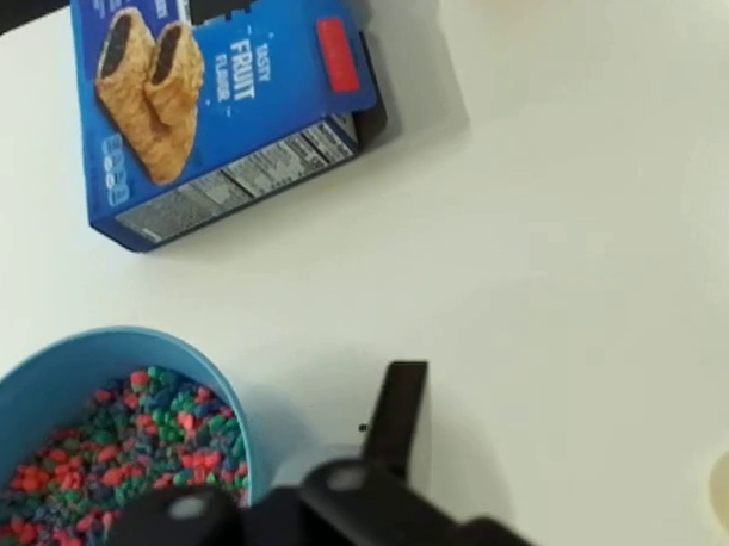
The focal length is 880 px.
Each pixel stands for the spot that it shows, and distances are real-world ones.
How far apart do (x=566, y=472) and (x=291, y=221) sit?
0.204 m

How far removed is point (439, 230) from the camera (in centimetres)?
43.8

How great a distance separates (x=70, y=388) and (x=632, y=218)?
0.910 feet

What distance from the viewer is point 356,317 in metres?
0.440

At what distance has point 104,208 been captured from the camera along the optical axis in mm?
483

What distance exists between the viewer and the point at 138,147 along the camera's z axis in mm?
489

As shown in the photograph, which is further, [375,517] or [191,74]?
[191,74]

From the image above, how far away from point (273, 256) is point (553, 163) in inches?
6.14

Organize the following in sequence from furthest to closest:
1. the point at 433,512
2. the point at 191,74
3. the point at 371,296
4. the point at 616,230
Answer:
the point at 191,74 → the point at 371,296 → the point at 616,230 → the point at 433,512

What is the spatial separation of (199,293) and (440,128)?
0.157 m

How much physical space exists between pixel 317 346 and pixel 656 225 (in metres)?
0.176

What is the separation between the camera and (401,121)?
0.474 m

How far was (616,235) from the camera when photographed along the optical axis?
395mm

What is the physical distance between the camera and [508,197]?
0.428 m

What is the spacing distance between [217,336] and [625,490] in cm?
22.7

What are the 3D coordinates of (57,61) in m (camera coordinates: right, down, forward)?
(-0.196, -0.138, 0.614)

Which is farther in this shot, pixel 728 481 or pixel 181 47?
pixel 181 47

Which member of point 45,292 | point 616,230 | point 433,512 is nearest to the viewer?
point 433,512

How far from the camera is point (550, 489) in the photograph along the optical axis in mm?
364

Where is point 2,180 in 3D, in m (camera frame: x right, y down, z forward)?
(-0.222, -0.057, 0.592)

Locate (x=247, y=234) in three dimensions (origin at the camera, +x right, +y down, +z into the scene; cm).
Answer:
(-6.2, -2.1, 49.1)

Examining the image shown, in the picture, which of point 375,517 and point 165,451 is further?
point 165,451

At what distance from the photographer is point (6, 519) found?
434 millimetres
